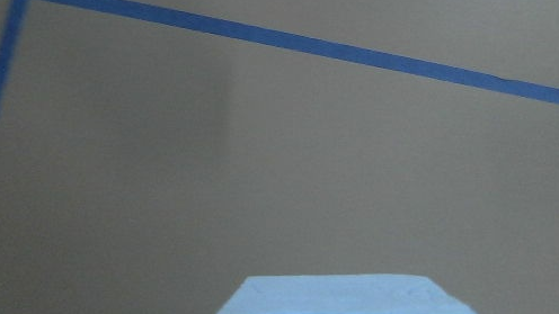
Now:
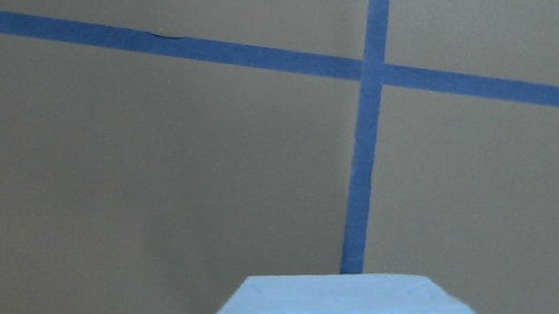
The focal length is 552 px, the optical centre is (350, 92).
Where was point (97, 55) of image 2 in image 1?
[473, 93]
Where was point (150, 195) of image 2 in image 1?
[508, 190]
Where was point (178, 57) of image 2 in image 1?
[526, 97]
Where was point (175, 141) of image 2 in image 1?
[524, 154]
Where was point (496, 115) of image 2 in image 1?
out of view
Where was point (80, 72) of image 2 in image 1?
[462, 104]
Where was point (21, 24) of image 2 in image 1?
[423, 68]
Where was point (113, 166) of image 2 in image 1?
[484, 169]
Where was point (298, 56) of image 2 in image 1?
out of view
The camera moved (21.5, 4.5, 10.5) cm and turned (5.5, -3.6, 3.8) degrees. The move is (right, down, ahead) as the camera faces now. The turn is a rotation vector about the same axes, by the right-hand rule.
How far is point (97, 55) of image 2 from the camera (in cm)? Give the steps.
Match in image 1: (473, 93)
Lens distortion: small
With the camera's turn undone = (473, 93) rotated by (-5.5, 3.6, -3.8) degrees = (512, 137)
Parallax in x = 512 − 97 = 415 px
Pixels from centre = 512 − 350 = 162 px
Depth = (focal length × move right − pixels from centre × move ahead) ÷ parallax = (552 × 21.5 − 162 × 10.5) ÷ 415 = (11868 − 1701) ÷ 415 = 10167 ÷ 415 = 24.5 cm
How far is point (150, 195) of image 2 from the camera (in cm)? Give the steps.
Match in image 1: (508, 190)
Lens distortion: small
With the camera's turn undone = (508, 190) rotated by (-5.5, 3.6, -3.8) degrees = (558, 236)
Parallax in x = 558 − 150 = 408 px
Pixels from centre = 558 − 350 = 208 px
Depth = (focal length × move right − pixels from centre × move ahead) ÷ parallax = (552 × 21.5 − 208 × 10.5) ÷ 408 = (11868 − 2184) ÷ 408 = 9684 ÷ 408 = 23.7 cm
